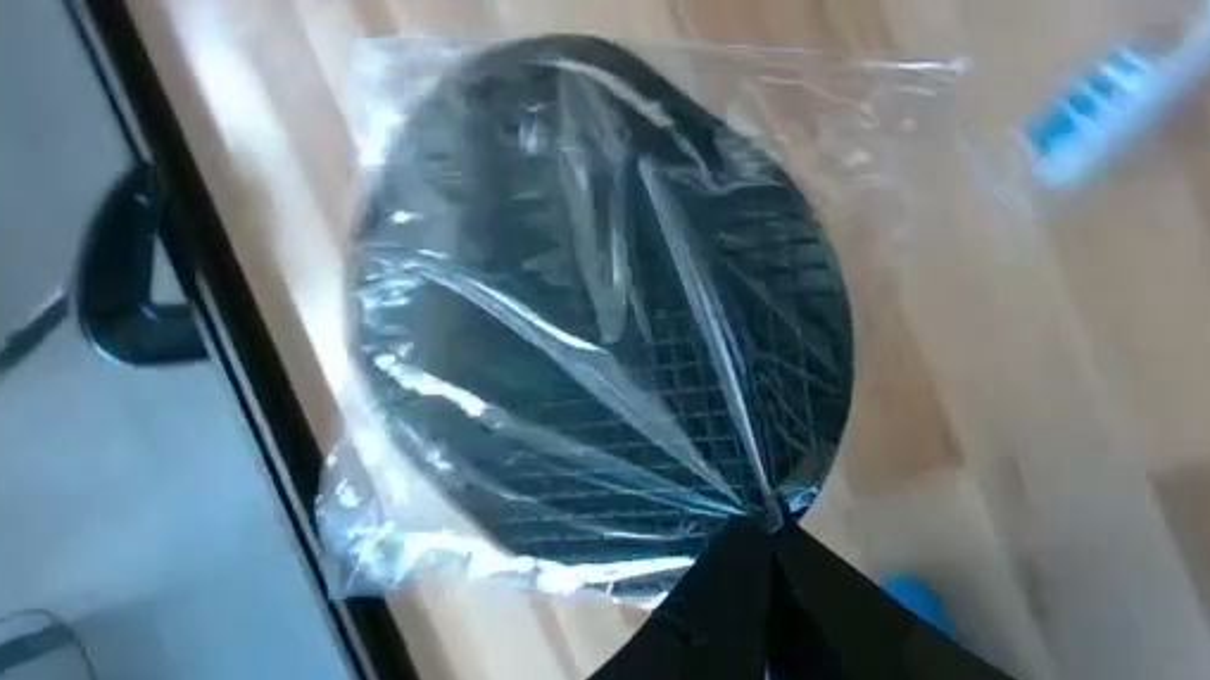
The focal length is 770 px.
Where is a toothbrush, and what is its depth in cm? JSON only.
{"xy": [1120, 98], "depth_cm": 19.4}
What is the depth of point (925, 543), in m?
0.244
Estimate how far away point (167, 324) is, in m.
0.377
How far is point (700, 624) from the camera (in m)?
0.073
